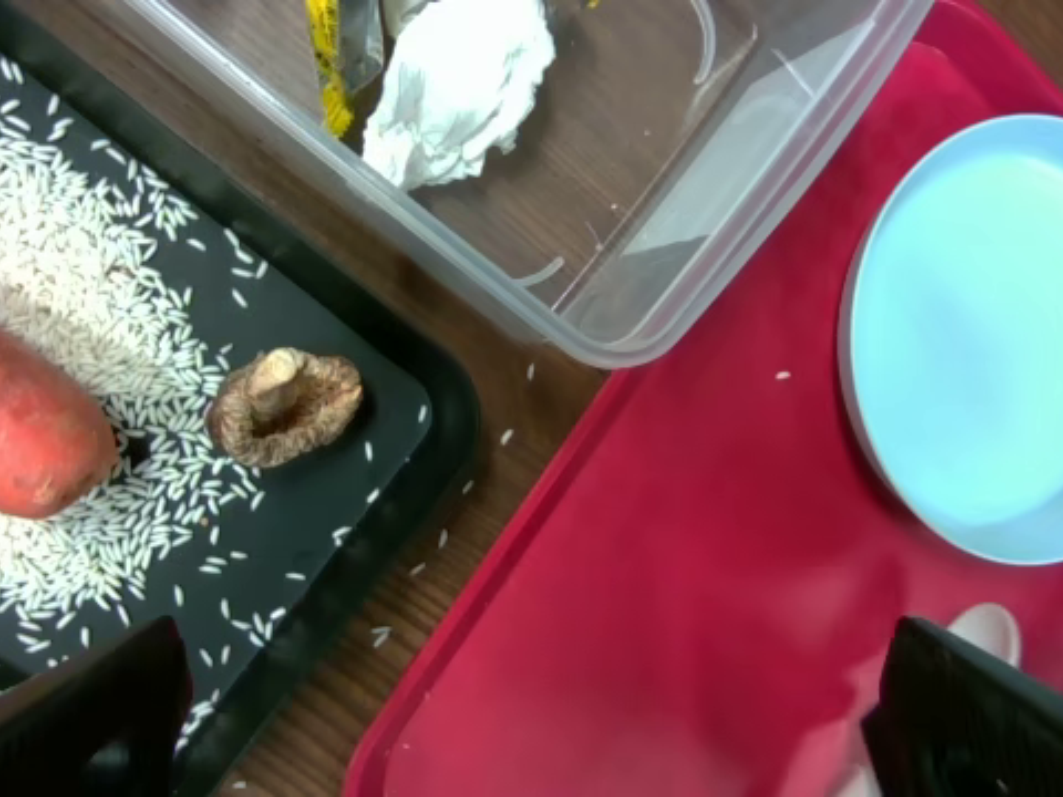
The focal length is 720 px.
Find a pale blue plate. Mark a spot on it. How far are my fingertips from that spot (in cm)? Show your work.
Where the fingertips would meet: pixel (534, 654), depth ≈ 9.5 cm
Pale blue plate: pixel (1024, 324), depth ≈ 31.5 cm
Forward = object depth - fingertip depth = 31.5 - 9.5 = 22.0 cm
Right of the fingertips ≈ 21.4 cm
Down from the fingertips ≈ -6.7 cm
Straight-line distance = √(forward² + right² + down²) = √(22.0² + 21.4² + (-6.7)²) = 31.4 cm
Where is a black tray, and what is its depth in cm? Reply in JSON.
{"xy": [335, 319], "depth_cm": 24.3}
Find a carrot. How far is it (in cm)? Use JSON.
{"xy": [12, 428], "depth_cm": 18.6}
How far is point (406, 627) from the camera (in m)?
0.254
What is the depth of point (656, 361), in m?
0.272
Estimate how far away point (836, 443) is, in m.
0.293
